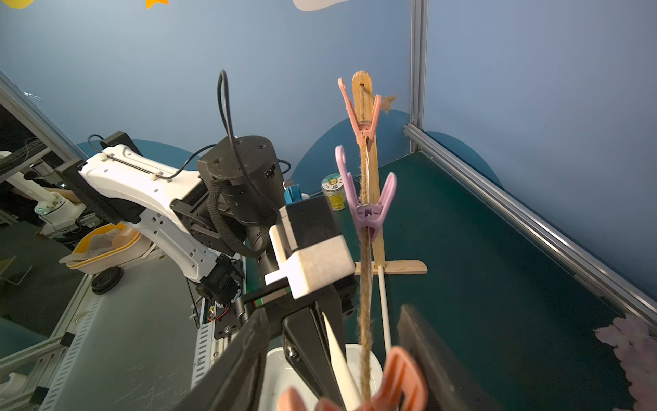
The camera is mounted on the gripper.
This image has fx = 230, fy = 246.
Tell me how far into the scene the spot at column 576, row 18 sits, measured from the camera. 372 mm
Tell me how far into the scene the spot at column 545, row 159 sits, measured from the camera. 493 mm
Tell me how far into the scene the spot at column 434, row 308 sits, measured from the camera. 520 mm
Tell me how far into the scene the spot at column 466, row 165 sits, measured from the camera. 687 mm
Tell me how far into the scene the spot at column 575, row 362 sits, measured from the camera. 413 mm
